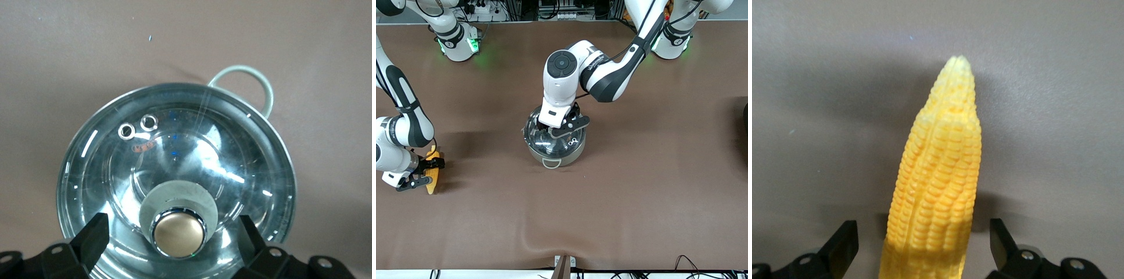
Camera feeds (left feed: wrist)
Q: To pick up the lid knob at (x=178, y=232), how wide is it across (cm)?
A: 3.8 cm
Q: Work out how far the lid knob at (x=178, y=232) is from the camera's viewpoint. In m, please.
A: 0.165 m
